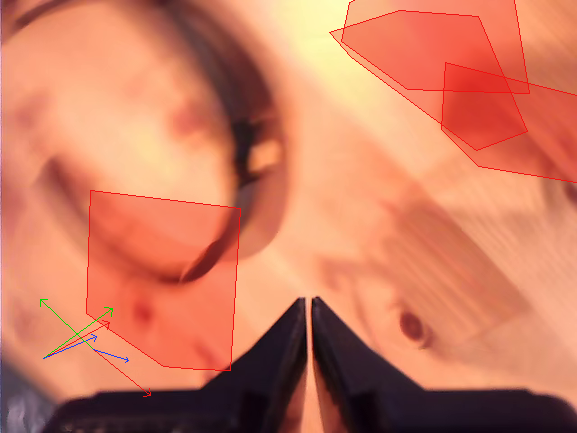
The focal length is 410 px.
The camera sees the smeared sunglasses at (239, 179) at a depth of 0.200 m.
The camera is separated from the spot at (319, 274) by 0.212 m.
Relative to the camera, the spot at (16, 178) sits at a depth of 0.247 m.
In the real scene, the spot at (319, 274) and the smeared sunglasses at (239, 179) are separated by 0.064 m, point to point.
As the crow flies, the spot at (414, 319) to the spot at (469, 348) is 0.030 m.
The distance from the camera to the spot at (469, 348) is 0.205 m.
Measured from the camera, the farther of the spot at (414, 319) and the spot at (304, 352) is the spot at (414, 319).
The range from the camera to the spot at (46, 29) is 0.192 m.
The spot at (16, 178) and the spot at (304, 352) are 0.225 m apart.
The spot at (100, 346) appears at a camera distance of 0.305 m.
